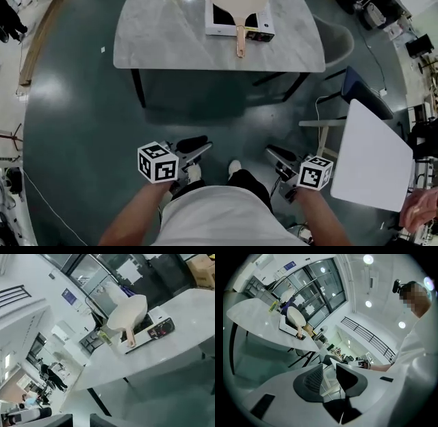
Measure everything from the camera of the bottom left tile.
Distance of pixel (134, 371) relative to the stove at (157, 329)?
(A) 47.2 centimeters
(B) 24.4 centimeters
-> (B)
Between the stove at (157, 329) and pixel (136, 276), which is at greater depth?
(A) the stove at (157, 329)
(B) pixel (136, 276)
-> (B)
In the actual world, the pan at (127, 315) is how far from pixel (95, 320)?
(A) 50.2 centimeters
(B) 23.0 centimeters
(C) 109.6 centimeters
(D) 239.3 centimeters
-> (D)
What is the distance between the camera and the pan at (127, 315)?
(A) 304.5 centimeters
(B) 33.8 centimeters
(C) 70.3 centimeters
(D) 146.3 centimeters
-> (C)
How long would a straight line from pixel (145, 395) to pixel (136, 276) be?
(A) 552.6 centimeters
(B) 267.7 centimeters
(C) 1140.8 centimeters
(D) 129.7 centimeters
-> (B)
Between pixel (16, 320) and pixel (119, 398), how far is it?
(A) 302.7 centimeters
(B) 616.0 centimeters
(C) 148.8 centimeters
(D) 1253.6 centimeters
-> (A)
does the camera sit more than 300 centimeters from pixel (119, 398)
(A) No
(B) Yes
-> (A)
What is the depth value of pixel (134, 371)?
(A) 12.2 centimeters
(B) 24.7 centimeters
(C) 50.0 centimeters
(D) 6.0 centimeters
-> (C)
